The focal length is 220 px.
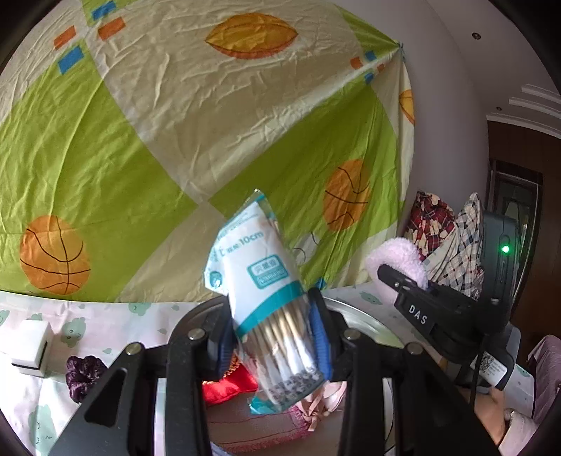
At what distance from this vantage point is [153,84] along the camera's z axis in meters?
0.190

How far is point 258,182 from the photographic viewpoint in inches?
13.15

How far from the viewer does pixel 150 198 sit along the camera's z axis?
0.815ft

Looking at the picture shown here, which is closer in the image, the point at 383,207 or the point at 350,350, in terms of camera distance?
the point at 350,350

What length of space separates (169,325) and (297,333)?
0.844 ft

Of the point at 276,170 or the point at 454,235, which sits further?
the point at 454,235

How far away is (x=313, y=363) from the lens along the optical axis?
8.3cm

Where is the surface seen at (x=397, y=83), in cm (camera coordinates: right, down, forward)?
(34.1, -43.4, 40.2)

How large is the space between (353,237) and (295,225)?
166 millimetres

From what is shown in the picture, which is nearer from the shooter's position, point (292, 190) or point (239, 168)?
point (239, 168)

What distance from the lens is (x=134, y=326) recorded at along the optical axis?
24.3 cm

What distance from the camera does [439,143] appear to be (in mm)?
620

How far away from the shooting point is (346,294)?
1.549 ft

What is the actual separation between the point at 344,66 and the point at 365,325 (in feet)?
1.595

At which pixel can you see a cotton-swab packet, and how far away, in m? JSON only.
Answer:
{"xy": [259, 281], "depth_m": 0.102}

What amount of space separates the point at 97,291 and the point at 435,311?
428mm

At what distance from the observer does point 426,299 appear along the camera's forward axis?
0.397 ft

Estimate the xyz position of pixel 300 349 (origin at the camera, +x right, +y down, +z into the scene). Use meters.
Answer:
(0.012, 0.049, 0.086)
